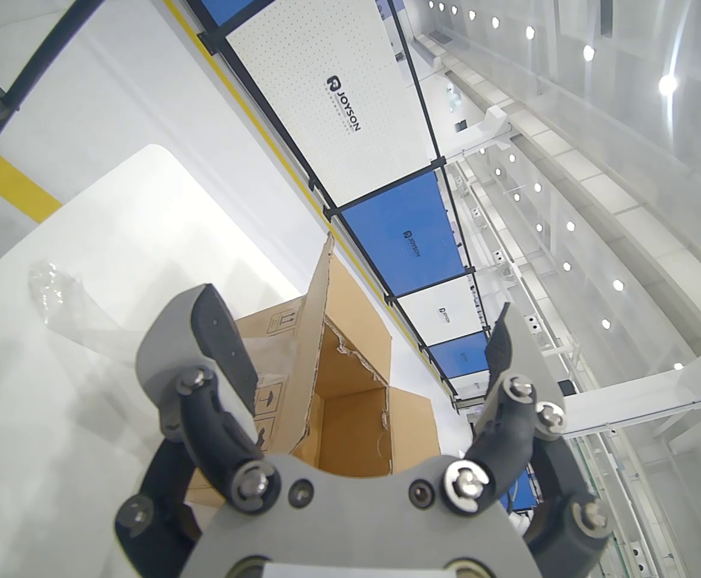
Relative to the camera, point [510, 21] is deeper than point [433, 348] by 1.16 m.
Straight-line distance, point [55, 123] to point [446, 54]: 9.27 m.
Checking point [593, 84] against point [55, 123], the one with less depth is point [55, 123].
